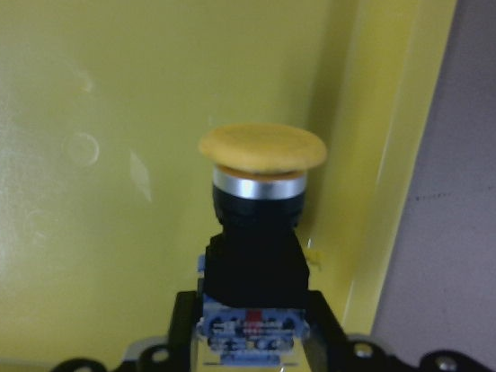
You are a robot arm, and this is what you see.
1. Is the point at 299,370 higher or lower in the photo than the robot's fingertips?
lower
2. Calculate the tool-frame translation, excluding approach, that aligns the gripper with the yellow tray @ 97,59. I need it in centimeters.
6.3 to the left / 10.0 up
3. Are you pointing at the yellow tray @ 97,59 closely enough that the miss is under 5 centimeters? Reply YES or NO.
NO
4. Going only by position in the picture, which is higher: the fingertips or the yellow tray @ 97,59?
the yellow tray @ 97,59
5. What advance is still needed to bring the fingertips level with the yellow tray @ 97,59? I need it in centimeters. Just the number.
2.7
